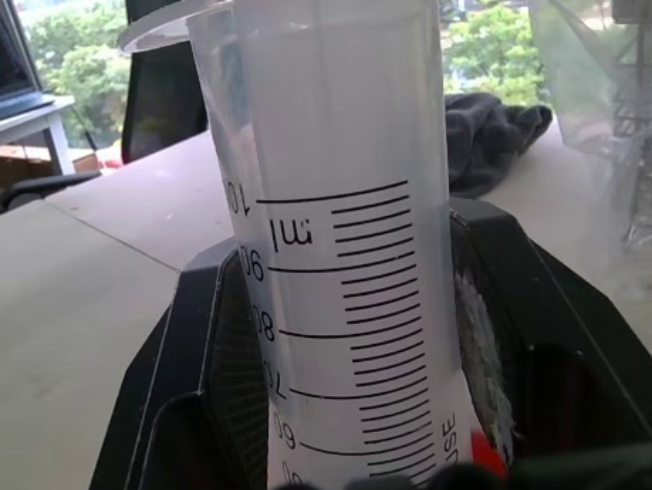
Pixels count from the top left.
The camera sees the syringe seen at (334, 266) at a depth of 81 millimetres.
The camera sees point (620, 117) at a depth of 276 millimetres.
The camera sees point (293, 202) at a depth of 80 millimetres.
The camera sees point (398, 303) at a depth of 84 millimetres.
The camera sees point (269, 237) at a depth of 83 millimetres.
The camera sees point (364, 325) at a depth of 84 millimetres.
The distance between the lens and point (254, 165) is 81 millimetres.
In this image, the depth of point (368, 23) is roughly 74 millimetres.
